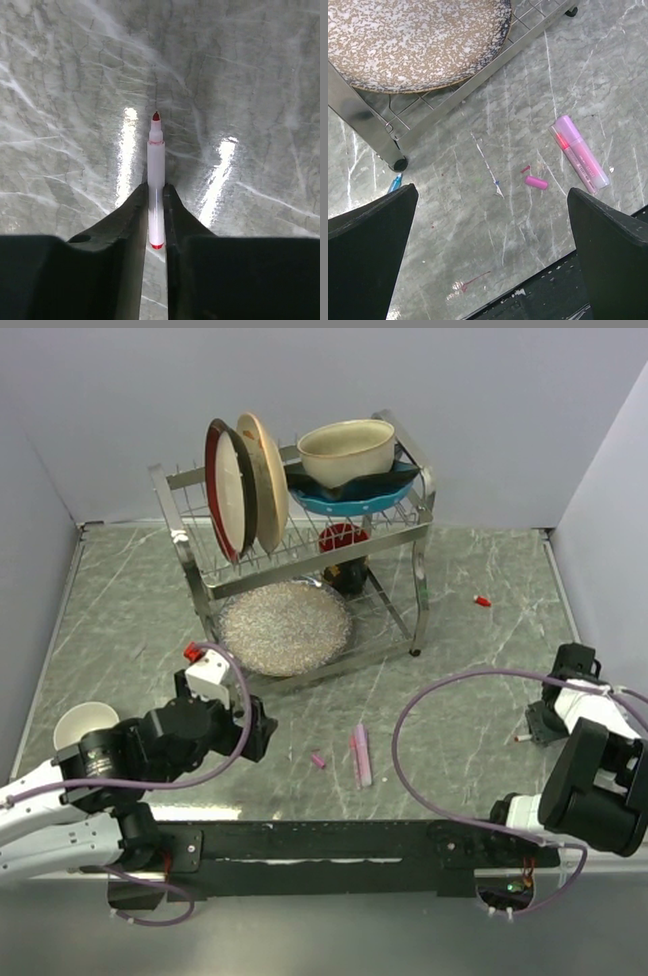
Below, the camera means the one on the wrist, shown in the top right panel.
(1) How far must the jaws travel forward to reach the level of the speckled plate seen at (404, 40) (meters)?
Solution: The axial distance from the jaws to the speckled plate seen at (404, 40) is 0.242 meters.
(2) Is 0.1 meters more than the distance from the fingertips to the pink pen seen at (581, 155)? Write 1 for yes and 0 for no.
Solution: 0
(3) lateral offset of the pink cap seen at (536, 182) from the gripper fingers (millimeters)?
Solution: Measured sideways from the fingers, the position of the pink cap seen at (536, 182) is 51 millimeters to the right.
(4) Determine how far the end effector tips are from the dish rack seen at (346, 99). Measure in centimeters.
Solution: Straight-line range from the fingertips to the dish rack seen at (346, 99): 12.1 centimeters.
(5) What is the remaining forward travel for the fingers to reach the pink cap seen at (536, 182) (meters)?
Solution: The remaining forward travel before the fingers are even with the pink cap seen at (536, 182) is 0.127 meters.
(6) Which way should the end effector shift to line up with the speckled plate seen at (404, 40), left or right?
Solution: The lateral correction needed for the speckled plate seen at (404, 40) is to the left.
